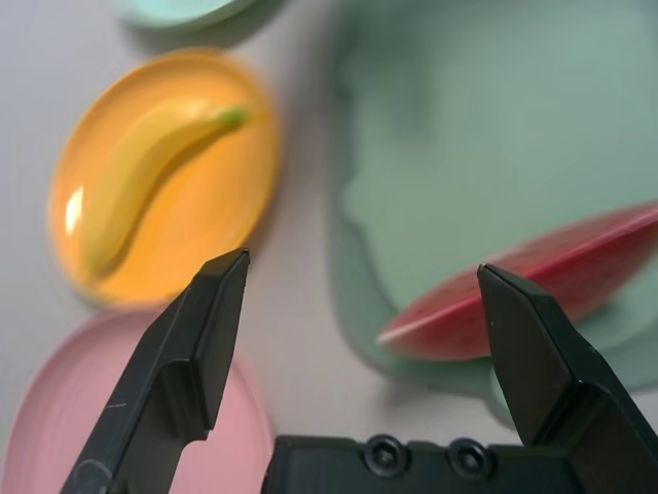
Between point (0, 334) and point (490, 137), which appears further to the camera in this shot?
point (0, 334)

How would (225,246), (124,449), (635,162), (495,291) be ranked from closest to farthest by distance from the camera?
1. (124,449)
2. (495,291)
3. (635,162)
4. (225,246)

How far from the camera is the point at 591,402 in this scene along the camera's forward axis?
7.6 cm

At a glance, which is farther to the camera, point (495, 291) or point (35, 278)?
point (35, 278)

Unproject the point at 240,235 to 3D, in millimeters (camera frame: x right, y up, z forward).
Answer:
(-61, 10, 281)

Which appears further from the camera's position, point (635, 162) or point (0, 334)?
point (0, 334)

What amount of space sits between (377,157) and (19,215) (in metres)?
0.334

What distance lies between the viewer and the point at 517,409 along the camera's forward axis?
0.319 feet

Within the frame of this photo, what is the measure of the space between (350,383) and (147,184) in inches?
8.85

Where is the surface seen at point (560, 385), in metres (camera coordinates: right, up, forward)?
(0.046, -0.027, 0.080)

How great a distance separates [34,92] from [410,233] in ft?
1.365

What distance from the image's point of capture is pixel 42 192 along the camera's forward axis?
368 millimetres

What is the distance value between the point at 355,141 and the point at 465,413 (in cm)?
18.2

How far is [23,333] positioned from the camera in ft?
1.078

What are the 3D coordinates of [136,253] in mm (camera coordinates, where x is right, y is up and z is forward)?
(-147, -3, 309)

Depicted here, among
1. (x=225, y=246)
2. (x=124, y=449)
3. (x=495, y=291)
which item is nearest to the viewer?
(x=124, y=449)

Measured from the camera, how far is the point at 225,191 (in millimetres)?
299

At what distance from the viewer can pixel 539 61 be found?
0.251 metres

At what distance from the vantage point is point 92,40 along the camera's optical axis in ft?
1.339

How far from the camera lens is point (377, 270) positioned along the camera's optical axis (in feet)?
0.809

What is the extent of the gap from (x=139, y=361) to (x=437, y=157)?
0.733 feet

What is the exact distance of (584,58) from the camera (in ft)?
0.792

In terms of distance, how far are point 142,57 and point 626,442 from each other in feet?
1.431
